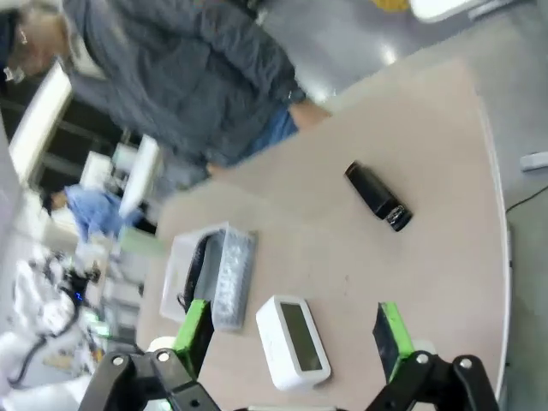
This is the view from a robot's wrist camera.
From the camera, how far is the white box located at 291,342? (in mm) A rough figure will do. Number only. 385
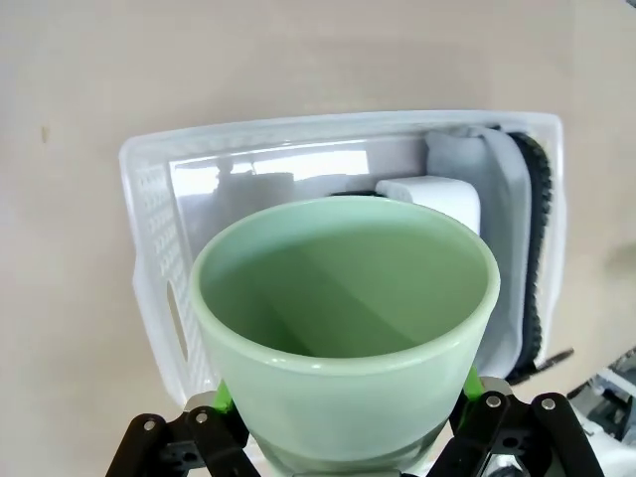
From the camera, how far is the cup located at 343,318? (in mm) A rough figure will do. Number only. 133
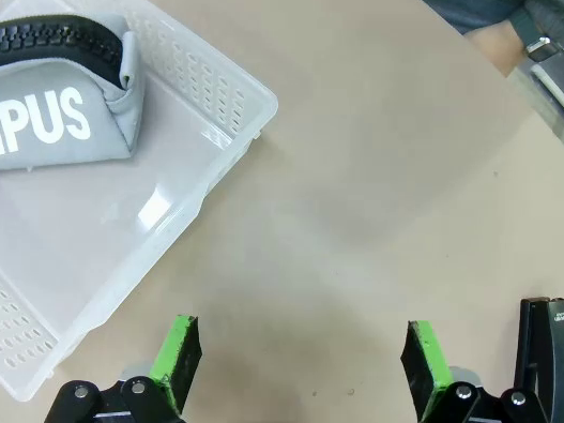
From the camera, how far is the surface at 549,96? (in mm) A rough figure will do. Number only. 1151
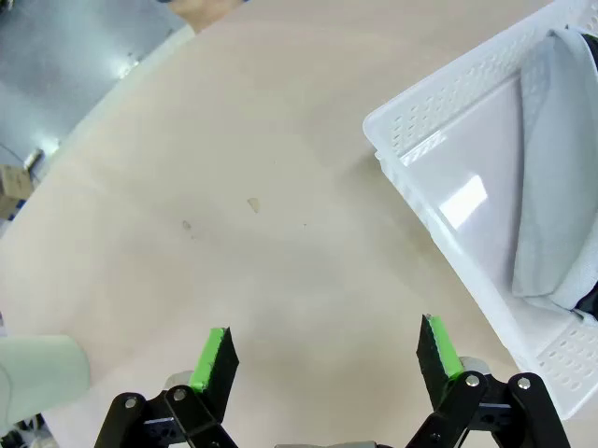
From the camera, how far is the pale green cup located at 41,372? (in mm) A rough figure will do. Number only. 207
